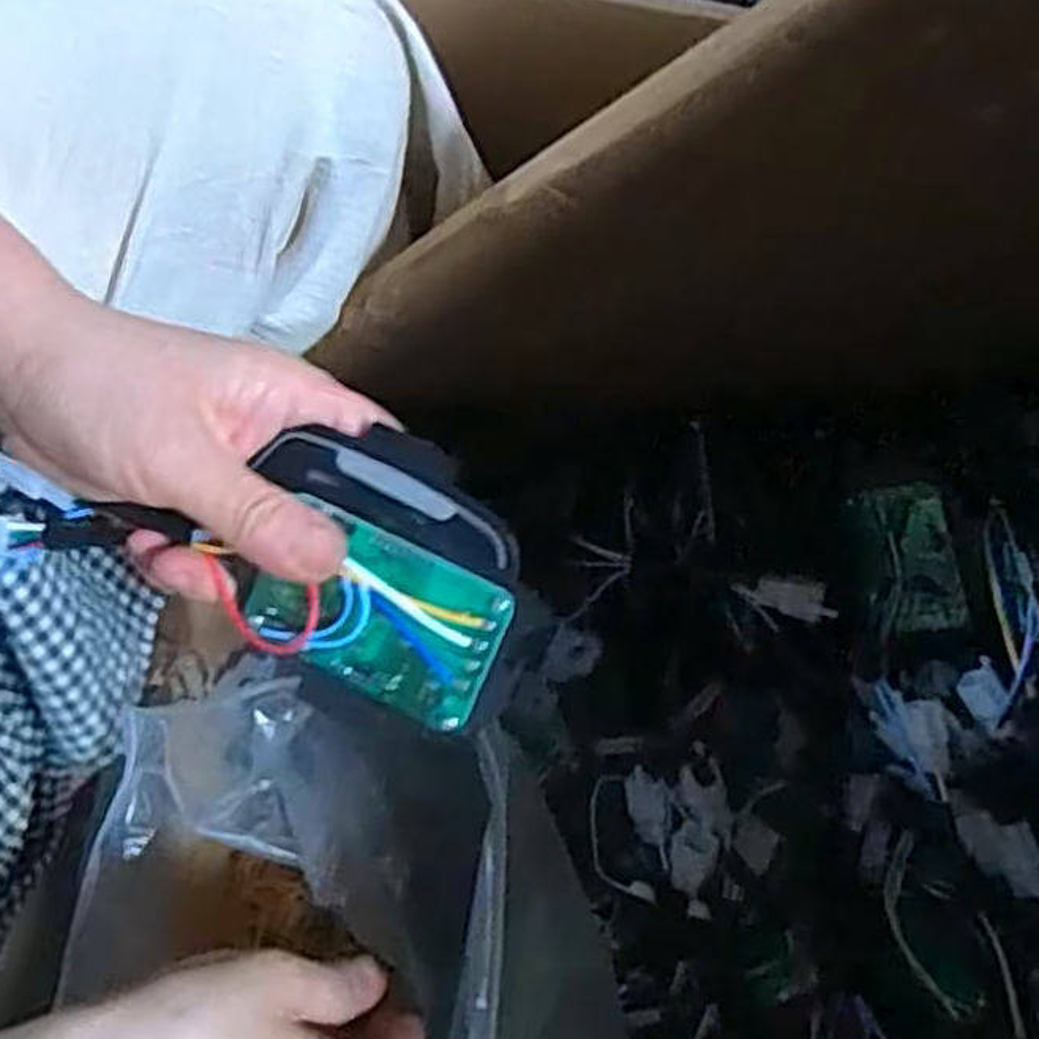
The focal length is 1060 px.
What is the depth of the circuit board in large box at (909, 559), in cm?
54.5
